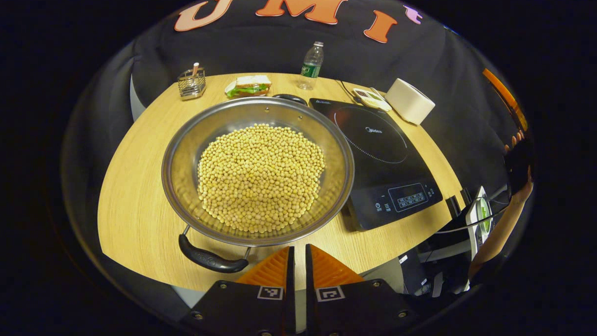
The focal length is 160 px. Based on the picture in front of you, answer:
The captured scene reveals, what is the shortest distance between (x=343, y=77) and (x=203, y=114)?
704mm

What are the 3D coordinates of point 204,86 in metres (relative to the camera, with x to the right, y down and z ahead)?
(-0.333, -0.330, 0.414)

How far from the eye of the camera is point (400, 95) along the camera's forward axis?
0.524 meters

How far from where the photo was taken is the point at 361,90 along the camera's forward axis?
0.605 metres

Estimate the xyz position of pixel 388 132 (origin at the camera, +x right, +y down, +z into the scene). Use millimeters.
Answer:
(224, -104, 341)

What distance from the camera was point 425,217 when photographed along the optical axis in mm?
253

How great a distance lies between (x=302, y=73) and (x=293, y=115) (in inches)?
13.62

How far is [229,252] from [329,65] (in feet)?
2.684

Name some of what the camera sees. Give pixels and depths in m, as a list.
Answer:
- pot (257,171): 0.236 m

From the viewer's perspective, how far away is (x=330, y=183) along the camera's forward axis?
0.730 feet

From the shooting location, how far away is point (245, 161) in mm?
242

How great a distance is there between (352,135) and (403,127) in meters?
0.387

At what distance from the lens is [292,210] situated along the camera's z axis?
0.676 ft

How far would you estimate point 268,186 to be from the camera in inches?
8.83

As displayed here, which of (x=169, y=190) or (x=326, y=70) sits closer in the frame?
(x=169, y=190)

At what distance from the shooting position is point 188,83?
1.098ft

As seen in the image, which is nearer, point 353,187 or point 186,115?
point 353,187

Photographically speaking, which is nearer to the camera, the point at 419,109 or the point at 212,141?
the point at 212,141
